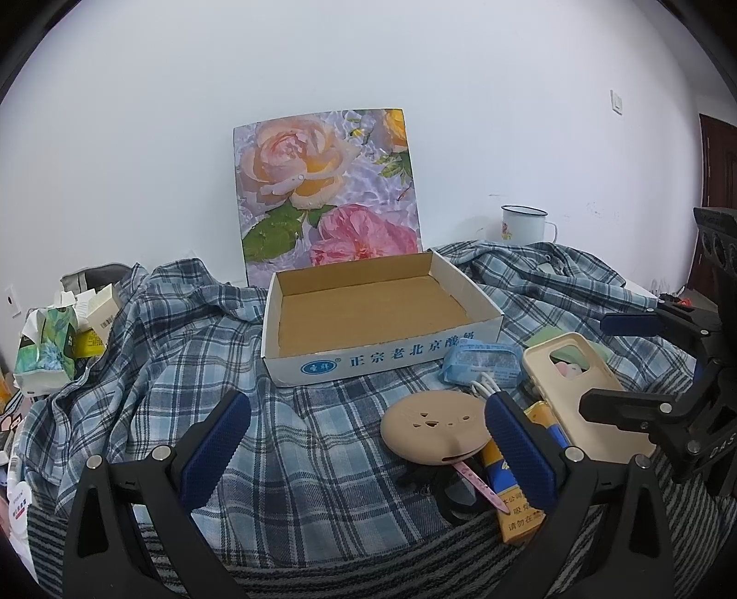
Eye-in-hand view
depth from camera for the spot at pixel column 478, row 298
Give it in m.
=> 0.315 m
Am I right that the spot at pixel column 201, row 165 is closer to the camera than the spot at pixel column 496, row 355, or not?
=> no
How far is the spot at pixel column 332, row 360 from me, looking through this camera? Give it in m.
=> 0.245 m
